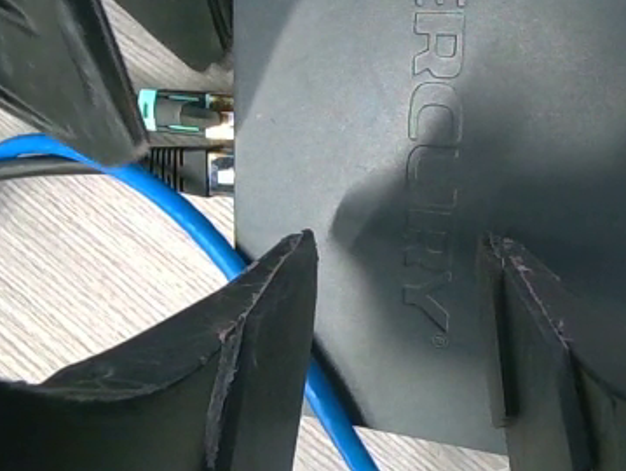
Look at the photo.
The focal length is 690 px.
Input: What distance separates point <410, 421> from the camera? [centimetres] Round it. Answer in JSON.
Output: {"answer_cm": 17}
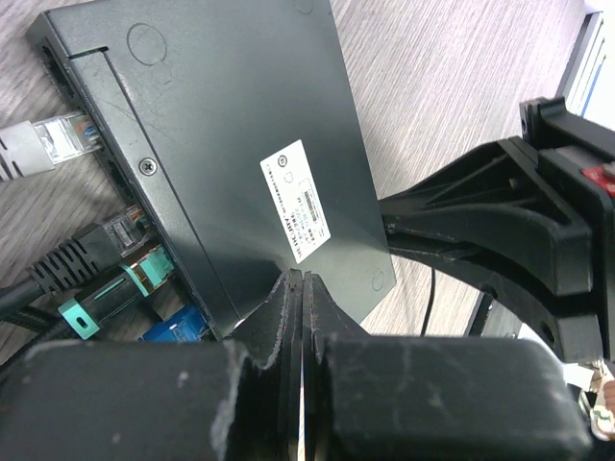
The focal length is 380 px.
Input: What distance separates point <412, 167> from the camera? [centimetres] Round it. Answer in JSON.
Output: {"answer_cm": 25}
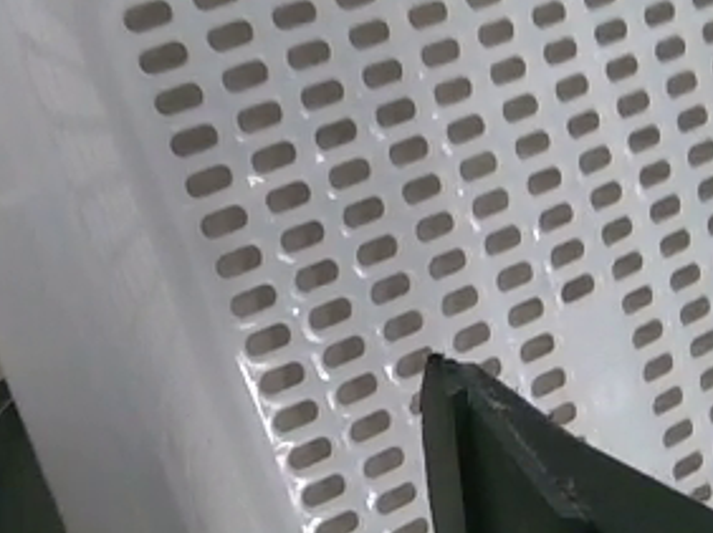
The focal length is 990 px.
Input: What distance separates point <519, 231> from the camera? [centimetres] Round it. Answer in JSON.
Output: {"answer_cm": 23}
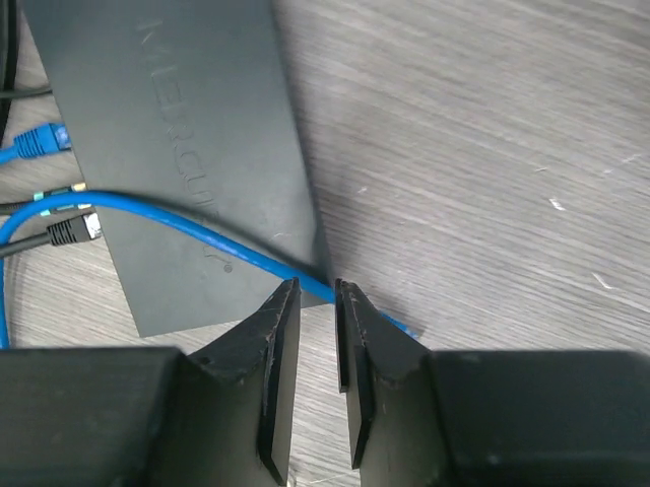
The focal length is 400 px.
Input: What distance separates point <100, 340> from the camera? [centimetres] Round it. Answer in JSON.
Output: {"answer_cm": 23}
